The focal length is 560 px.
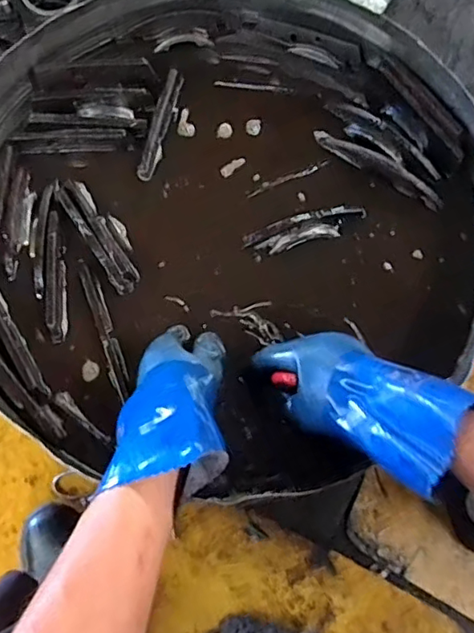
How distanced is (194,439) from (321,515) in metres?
0.522

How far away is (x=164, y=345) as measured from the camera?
0.534 metres

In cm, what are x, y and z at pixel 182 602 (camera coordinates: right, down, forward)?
(-7.9, 40.5, 83.4)

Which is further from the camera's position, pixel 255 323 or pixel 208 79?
pixel 208 79

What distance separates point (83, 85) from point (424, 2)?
2.760ft

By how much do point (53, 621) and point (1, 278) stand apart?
0.362 m

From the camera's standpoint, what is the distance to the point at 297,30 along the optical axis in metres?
0.664

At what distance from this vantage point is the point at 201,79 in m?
0.665

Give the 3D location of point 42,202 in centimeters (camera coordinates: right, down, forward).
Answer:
(-21.6, -12.6, 60.6)

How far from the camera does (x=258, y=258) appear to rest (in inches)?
23.68

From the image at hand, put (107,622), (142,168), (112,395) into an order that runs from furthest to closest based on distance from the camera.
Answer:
(142,168) → (112,395) → (107,622)

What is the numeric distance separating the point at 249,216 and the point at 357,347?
0.664 ft

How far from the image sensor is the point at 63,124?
0.602 metres

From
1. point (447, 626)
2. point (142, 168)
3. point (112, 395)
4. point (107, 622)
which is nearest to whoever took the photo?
point (107, 622)

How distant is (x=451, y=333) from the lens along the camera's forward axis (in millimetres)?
581

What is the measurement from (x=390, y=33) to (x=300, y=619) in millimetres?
777

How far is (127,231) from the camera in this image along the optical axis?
1.980ft

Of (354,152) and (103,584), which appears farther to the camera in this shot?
(354,152)

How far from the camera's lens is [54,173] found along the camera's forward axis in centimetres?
62.2

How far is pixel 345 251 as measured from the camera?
60.5 centimetres

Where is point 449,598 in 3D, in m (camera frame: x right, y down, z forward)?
(0.302, 0.399, 0.851)

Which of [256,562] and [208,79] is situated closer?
[208,79]

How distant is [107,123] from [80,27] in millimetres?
130
